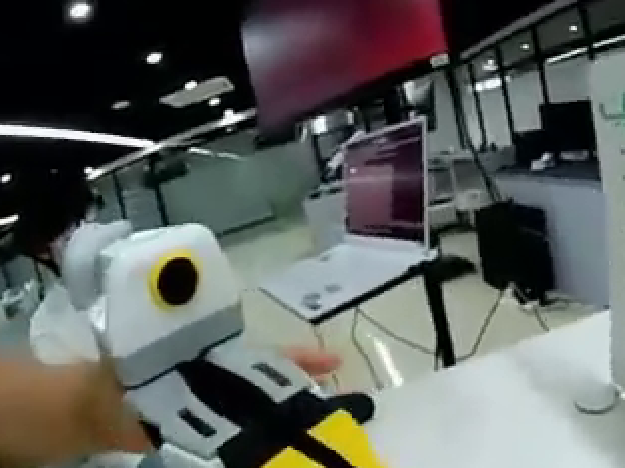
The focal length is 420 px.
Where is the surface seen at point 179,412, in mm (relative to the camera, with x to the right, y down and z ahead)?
(-62, 75, 171)

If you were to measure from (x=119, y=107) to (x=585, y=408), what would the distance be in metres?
5.575

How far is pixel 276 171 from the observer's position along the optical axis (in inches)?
237.33

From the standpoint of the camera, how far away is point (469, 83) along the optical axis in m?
5.417

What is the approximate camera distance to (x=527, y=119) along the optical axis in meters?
4.626

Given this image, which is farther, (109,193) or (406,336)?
(109,193)

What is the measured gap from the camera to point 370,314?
309.0cm

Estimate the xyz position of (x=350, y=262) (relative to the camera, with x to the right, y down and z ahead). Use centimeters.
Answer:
(7.7, 5.7, 85.4)

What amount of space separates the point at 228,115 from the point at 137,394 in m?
6.269

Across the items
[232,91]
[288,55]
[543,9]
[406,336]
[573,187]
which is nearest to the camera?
[288,55]

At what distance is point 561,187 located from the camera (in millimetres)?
2073

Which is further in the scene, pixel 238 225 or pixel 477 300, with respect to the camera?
pixel 238 225

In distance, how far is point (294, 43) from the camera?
0.803m

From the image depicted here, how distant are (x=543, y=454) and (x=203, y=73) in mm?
5362

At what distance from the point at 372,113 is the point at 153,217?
3.401m

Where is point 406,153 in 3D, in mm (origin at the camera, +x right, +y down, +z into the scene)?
(166, -149, 756)

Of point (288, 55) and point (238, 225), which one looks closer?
point (288, 55)

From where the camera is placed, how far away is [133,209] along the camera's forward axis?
5933 millimetres

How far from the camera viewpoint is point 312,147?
5.756 m

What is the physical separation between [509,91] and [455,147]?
3.441ft

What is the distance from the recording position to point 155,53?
12.856ft

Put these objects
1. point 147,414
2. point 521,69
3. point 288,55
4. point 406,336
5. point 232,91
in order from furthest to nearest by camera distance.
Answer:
point 232,91
point 521,69
point 406,336
point 288,55
point 147,414

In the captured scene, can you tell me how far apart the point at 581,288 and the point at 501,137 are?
357.2 cm
